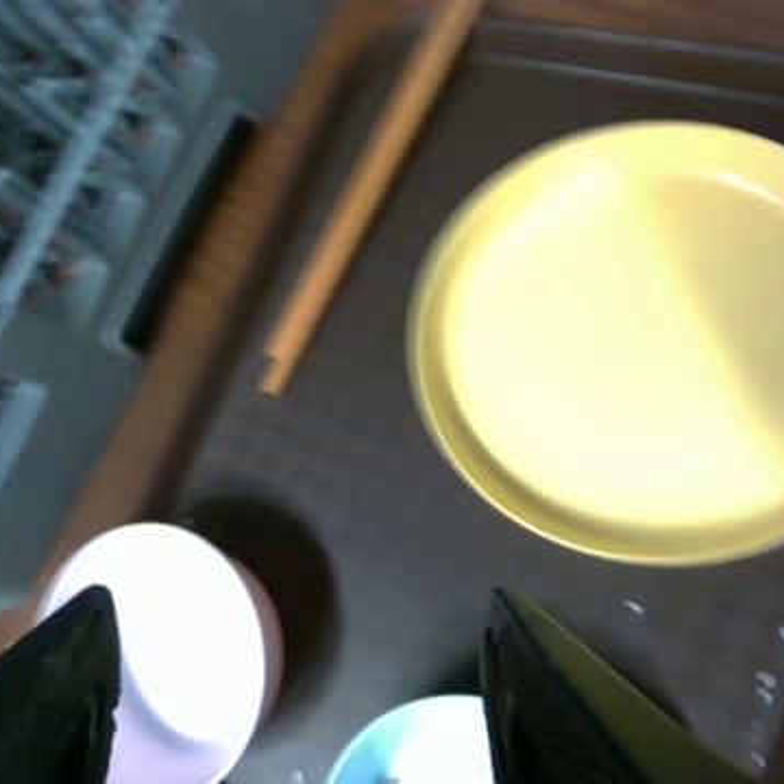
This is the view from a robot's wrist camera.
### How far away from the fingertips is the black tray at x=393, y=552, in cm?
The Euclidean distance from the gripper fingertips to the black tray at x=393, y=552 is 23.8 centimetres.

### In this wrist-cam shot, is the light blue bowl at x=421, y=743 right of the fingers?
yes

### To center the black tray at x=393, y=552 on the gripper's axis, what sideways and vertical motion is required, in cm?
In gripper coordinates, pointing the fingers straight at the black tray at x=393, y=552 calls for a shift of 4.5 centimetres to the right and 13.2 centimetres down.

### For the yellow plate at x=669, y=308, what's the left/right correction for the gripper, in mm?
To line the gripper up with the yellow plate at x=669, y=308, it needs to move 160 millimetres to the right.

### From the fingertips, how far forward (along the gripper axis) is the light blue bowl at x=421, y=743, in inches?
For the fingertips to be even with the light blue bowl at x=421, y=743, the arm must advance 4.7 inches.

